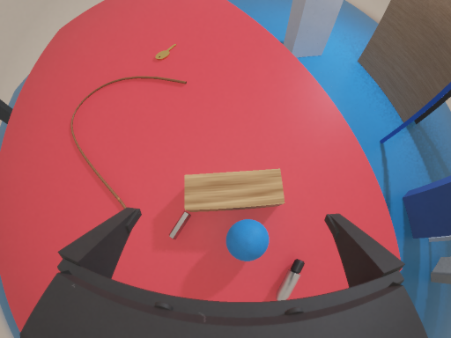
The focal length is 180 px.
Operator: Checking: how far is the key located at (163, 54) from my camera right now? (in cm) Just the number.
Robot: 26.3
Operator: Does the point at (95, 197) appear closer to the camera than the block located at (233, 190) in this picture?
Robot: No
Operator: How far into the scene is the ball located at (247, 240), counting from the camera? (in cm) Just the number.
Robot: 13.5
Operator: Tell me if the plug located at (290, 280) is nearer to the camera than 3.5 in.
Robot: No
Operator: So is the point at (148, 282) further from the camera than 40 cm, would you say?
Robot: No
